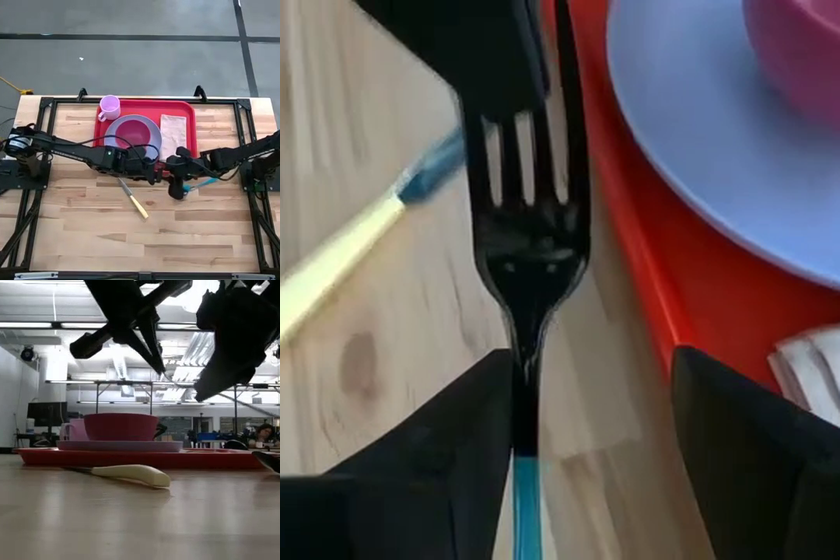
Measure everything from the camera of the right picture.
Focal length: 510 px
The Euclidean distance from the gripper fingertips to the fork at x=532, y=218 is 3.5 centimeters.
